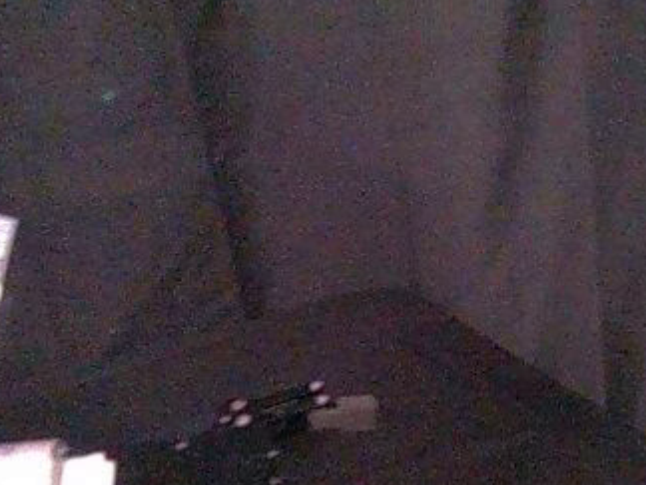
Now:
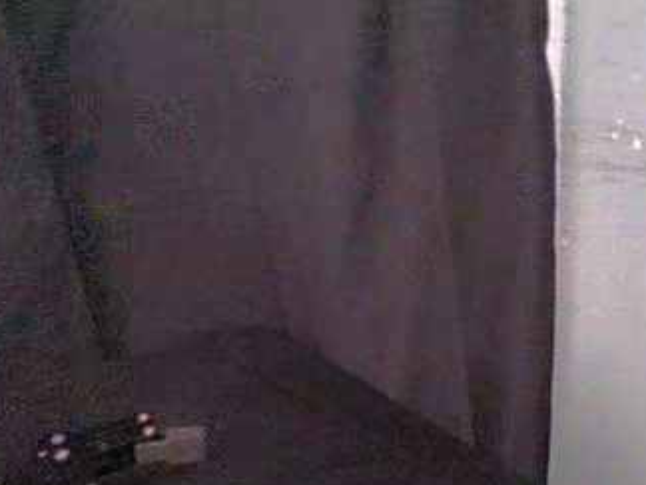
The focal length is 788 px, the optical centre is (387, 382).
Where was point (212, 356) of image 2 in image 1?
[352, 318]
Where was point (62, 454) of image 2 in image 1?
[244, 419]
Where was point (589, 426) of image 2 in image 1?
out of view
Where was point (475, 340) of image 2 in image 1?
[614, 305]
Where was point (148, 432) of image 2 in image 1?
[321, 399]
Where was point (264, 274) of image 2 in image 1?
[402, 236]
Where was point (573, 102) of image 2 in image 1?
out of view
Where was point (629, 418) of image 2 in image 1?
out of view
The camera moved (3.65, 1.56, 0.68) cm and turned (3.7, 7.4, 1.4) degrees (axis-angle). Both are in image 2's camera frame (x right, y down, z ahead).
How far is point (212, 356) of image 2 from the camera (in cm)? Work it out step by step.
Match in image 1: (352, 318)
Lens distortion: small
Without the rotation = (352, 318) rotated by (-3.7, -7.4, -1.4) degrees = (248, 371)
Parallax in x = 248 - 212 = 36 px
Pixels from centre = 248 - 387 = -139 px
Depth = (focal length · move right - pixels from centre · move ahead) / parallax = (788 · 3.65 - (-139) · 0.68) / 36 = (2876.2 - (-94.52)) / 36 = 2970.72 / 36 = 82.5 cm
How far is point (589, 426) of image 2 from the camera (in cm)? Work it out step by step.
Match in image 1: out of view, so can't triangulate
Depth by eye ≈ 92.6 cm
